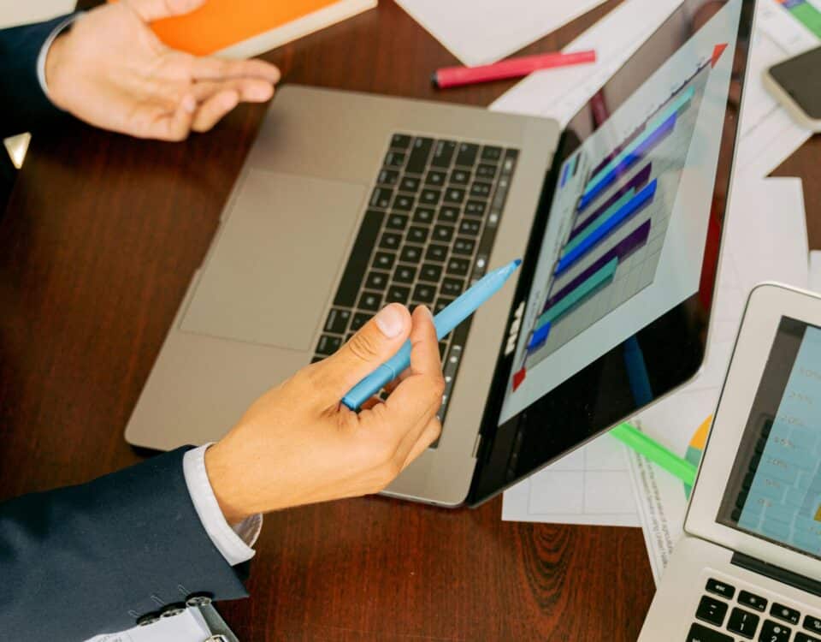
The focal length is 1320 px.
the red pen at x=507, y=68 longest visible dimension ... 0.144 m
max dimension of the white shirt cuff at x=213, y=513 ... 0.085 m
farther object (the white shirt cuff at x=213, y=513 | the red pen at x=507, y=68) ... The red pen
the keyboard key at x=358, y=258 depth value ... 1.080 m
